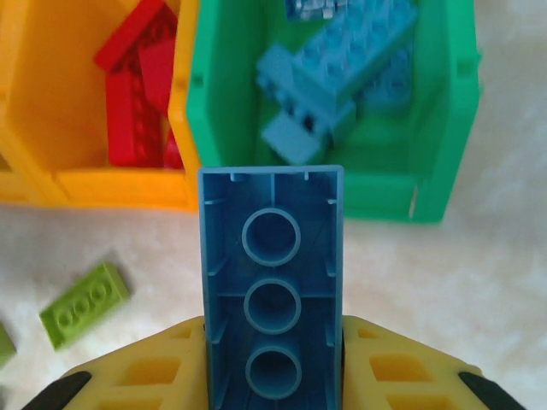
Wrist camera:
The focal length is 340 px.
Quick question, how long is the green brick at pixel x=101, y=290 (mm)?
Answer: 66 mm
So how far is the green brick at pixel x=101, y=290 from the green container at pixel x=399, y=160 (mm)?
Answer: 218 mm
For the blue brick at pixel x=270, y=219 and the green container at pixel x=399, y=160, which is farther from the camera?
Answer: The green container
